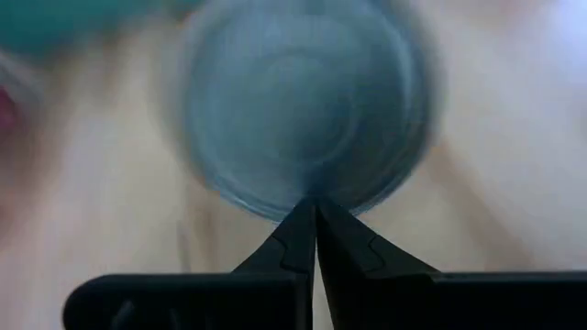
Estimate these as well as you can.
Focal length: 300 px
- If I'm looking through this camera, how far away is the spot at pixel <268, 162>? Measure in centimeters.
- 14.8 cm
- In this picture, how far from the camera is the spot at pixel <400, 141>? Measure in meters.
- 0.137 m
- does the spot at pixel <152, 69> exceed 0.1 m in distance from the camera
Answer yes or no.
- Yes
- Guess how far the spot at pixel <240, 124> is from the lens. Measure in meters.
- 0.160 m
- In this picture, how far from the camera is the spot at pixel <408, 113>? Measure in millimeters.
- 142 mm
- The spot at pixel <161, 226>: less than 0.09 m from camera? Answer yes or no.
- No
